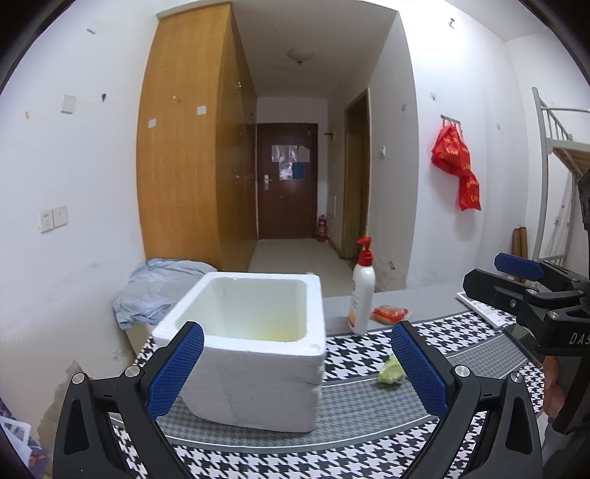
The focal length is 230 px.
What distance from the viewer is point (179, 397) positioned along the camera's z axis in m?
0.272

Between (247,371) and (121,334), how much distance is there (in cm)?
131.3

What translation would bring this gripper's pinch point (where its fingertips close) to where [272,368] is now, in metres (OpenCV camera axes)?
(-0.022, 0.068, 0.059)

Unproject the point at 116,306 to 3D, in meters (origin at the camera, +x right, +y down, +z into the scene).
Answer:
(-0.985, 0.272, 0.928)

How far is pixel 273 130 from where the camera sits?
133.43 inches

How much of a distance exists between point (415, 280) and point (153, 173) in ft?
6.349

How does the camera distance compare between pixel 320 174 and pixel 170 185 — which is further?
pixel 320 174

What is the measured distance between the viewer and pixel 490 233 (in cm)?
141.5

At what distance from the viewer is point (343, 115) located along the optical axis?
2576mm

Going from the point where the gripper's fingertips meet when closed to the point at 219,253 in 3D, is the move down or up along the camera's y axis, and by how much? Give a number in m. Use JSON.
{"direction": "up", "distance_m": 0.053}

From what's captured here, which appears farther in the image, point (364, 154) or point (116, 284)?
point (364, 154)

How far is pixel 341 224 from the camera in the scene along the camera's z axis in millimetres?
2994

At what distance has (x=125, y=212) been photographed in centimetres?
109.7

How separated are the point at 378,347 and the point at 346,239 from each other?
263.1cm

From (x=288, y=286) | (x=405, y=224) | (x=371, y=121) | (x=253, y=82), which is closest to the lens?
(x=288, y=286)

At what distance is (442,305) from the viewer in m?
0.519

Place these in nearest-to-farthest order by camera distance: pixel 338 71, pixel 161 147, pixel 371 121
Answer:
pixel 161 147
pixel 371 121
pixel 338 71

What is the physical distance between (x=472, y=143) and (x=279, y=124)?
3.048 m

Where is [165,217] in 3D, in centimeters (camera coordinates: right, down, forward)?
(-86.0, -25.4, 129.2)

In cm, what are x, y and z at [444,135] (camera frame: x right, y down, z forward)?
(96.1, -78.8, 109.6)

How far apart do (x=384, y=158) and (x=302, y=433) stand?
1.913 m

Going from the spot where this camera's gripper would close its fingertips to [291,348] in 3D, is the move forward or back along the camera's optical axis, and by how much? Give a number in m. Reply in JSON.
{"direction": "forward", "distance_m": 0.060}

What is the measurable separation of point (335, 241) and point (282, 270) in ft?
3.676

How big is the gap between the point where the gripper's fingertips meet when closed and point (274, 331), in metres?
0.249

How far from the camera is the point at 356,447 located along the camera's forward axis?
0.681 ft

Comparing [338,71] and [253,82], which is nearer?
[338,71]

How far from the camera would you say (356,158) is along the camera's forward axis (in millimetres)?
2585
